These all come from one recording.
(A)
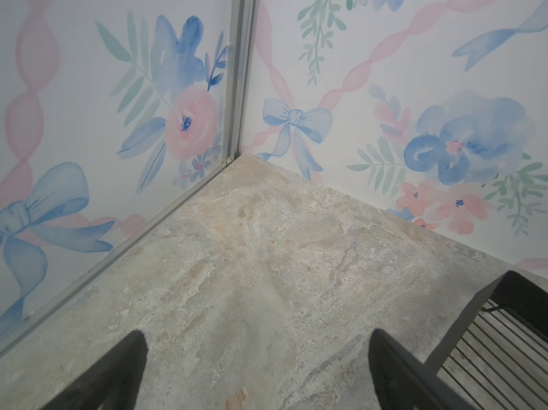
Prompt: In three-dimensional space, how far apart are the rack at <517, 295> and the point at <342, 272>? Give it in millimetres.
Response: About 233 mm.

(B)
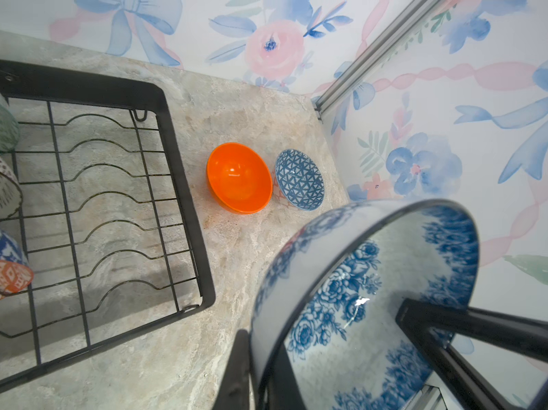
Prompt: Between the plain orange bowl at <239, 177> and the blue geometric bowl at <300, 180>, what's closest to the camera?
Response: The plain orange bowl.

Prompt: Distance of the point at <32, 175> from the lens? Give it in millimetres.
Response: About 244 mm.

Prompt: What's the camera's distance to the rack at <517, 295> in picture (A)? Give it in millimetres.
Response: About 333 mm.

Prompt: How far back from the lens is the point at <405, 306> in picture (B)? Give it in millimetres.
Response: About 142 mm.

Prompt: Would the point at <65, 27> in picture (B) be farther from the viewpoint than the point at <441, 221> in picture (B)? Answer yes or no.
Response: Yes.

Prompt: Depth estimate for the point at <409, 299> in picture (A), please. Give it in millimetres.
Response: About 328 mm.

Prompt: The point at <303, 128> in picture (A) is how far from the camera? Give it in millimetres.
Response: About 472 mm.

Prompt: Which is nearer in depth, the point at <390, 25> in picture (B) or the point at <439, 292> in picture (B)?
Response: The point at <439, 292> in picture (B).

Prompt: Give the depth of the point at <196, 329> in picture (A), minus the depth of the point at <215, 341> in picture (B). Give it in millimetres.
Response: -71 mm.

